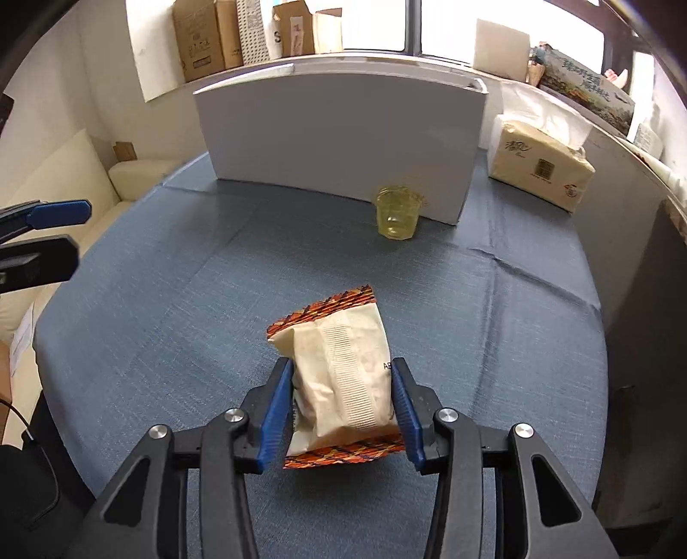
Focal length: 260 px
The z-distance from the camera to the cup located at (397,211) is 188 mm.
The z-distance from the camera to the box located at (339,142) is 191 mm.
The z-distance from the camera to the spot at pixel (516,399) is 121 mm.
The z-distance from the camera to the tissue pack located at (539,166) is 217 mm.
The z-distance from the camera to the desk located at (172,301) is 174 mm.
